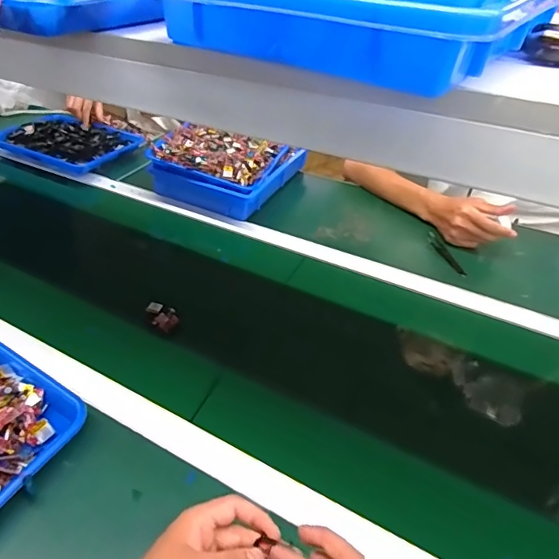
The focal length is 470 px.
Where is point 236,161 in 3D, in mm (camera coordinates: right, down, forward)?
(-91, -237, 899)

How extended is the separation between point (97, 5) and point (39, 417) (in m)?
0.427

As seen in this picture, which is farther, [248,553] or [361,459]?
[361,459]

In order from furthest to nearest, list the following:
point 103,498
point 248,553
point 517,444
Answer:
1. point 517,444
2. point 103,498
3. point 248,553

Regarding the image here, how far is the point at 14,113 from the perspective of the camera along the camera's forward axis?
1.180 meters

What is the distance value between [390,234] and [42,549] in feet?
2.796

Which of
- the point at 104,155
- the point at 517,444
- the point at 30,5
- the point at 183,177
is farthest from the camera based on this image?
the point at 517,444

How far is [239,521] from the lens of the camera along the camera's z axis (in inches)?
16.83

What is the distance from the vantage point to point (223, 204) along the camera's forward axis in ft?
2.907

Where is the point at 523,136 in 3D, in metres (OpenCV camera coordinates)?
(0.126, -0.080, 0.273)

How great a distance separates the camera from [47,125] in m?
1.059

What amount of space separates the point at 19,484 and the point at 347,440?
37.0 centimetres

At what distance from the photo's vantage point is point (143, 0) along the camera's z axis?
0.327 meters

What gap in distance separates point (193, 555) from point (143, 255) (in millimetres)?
1122

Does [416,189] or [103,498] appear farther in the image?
[416,189]

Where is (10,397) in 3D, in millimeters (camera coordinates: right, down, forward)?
(-310, 133, 510)

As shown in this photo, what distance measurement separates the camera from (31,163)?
38.27 inches

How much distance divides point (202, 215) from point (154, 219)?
0.100 meters

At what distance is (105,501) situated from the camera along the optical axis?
18.56 inches

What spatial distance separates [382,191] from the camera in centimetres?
100.8

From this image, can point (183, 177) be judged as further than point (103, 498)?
Yes

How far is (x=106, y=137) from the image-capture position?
105.3 centimetres

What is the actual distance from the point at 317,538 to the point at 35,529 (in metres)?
0.258
